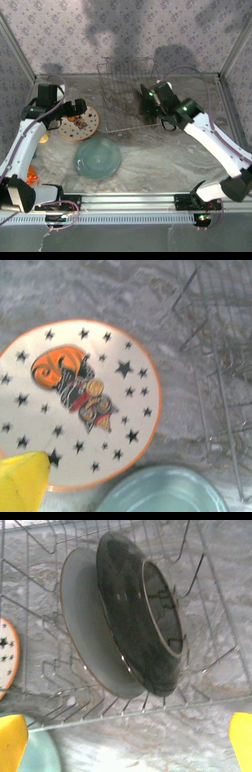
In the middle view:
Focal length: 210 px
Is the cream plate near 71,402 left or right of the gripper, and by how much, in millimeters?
111 mm left.

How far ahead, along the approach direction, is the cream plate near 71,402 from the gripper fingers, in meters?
0.18 m.

